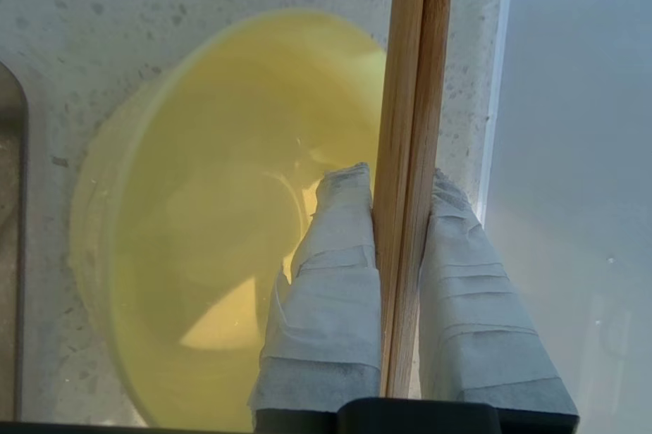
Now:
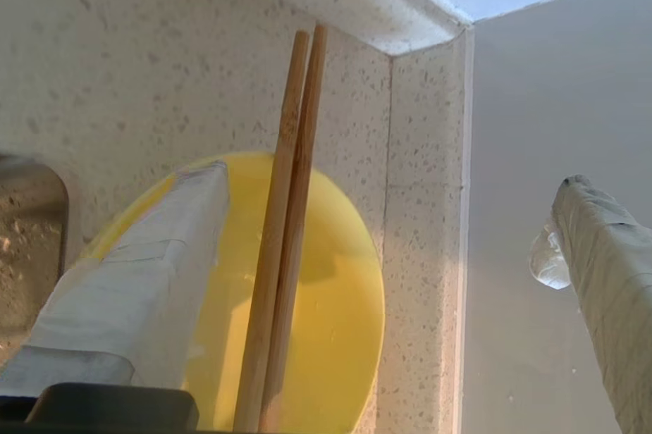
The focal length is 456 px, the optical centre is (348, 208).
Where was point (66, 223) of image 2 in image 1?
[26, 137]
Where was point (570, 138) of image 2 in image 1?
[620, 69]
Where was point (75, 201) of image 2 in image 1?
[37, 108]
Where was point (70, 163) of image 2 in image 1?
[29, 54]
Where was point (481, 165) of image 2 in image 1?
[512, 95]
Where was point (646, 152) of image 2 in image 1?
out of view
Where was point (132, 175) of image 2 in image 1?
[113, 78]
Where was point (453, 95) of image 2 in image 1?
[488, 9]
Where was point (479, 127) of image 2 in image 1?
[513, 50]
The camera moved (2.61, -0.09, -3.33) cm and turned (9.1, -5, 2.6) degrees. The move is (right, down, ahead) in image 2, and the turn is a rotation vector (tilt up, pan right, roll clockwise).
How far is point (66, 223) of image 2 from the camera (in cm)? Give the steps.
Same point in image 1: (26, 137)
Lens distortion: small
Corrected for the turn = (26, 137) rotated by (-9.1, 5, -2.6) degrees = (84, 225)
Disparity in x = 84 - 66 = 18 px
Pixels from centre = 84 - 348 = -264 px
Depth = (focal length * move right - pixels from centre * move ahead) / disparity = (456 * 2.61 - (-264) * (-3.33)) / 18 = (1190.16 - 879.12) / 18 = 311.04 / 18 = 17.3 cm
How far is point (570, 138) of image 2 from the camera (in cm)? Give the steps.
Same point in image 1: (620, 69)
Lens distortion: small
Corrected for the turn = (620, 69) rotated by (-9.1, 5, -2.6) degrees = (660, 126)
Disparity in x = 660 - 570 = 90 px
Pixels from centre = 660 - 348 = 312 px
Depth = (focal length * move right - pixels from centre * move ahead) / disparity = (456 * 2.61 - 312 * (-3.33)) / 90 = (1190.16 - (-1038.96)) / 90 = 2229.12 / 90 = 24.8 cm
